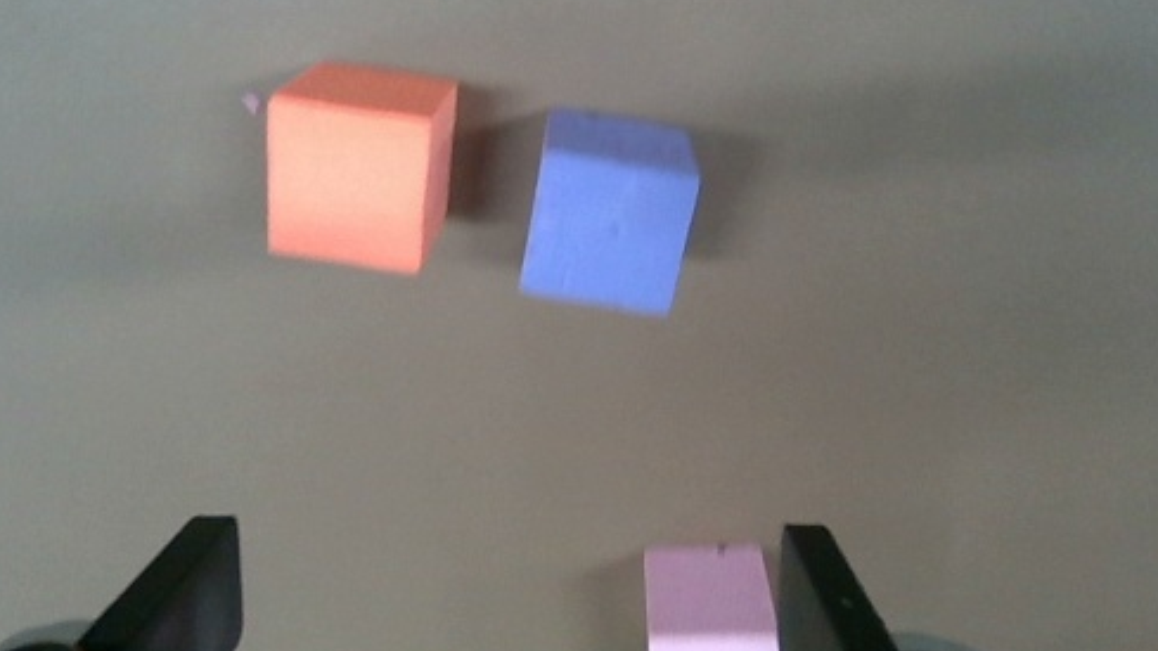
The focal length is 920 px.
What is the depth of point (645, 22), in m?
0.377
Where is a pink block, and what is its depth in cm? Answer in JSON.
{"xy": [711, 621], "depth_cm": 43.6}
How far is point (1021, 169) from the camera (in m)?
0.393
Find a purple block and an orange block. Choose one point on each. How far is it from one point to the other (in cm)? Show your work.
Purple block: pixel (616, 190), depth ≈ 34.3 cm
Orange block: pixel (358, 136), depth ≈ 33.9 cm
Offset across the image ≈ 9.8 cm
Depth offset = 34.3 − 33.9 = 0.4 cm
Total distance = √(offset across the image² + depth offset²) = √(9.8² + 0.4²) = 9.8 cm
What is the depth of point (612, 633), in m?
0.501
